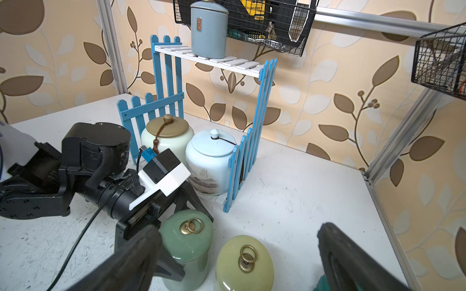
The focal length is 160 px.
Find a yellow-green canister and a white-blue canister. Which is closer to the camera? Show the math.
Yellow-green canister: at (245, 265), depth ≈ 21.4 cm
White-blue canister: at (209, 14), depth ≈ 32.0 cm
Comparison: 21.4 < 32.0
Closer to the camera: yellow-green canister
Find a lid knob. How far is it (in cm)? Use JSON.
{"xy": [214, 132], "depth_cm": 34.9}
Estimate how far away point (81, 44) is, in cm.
66.6
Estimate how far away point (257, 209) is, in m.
0.400
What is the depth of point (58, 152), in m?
0.212
